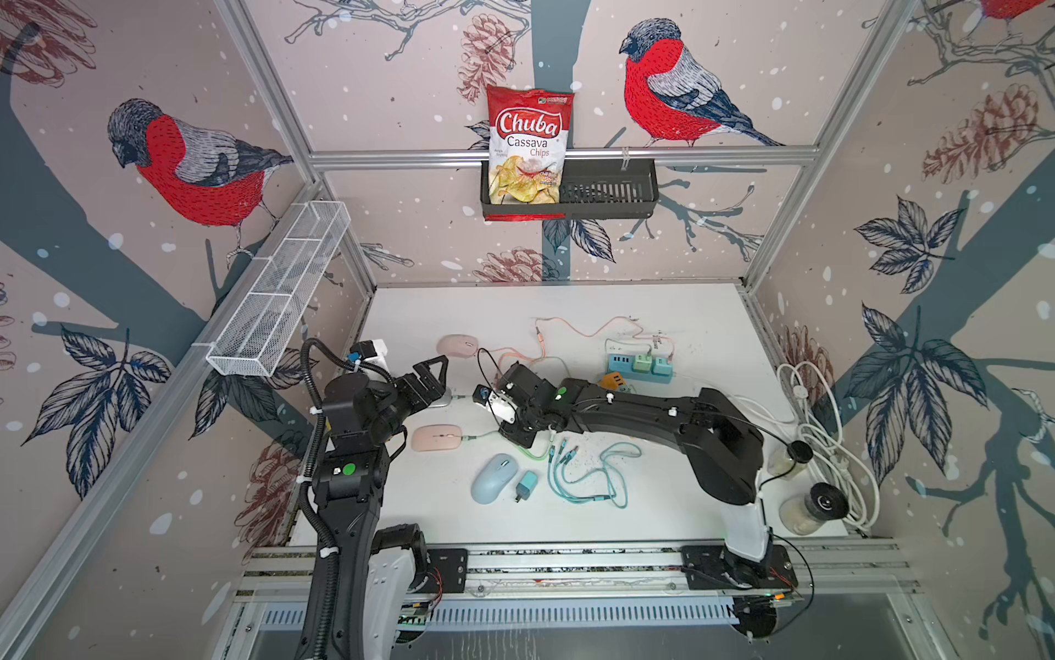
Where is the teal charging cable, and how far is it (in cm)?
(595, 486), 85.1 cm
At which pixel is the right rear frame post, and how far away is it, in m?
(768, 243), 1.143 m
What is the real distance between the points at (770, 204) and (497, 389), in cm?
89.9
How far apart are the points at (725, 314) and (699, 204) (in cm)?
32.6
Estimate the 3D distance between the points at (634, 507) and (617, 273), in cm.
68.4
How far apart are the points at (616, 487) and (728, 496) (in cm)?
37.3
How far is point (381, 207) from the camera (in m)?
1.076
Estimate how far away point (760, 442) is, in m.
0.526
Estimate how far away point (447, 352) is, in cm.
106.6
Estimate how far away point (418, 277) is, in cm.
125.6
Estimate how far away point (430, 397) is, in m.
0.654
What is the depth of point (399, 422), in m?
0.625
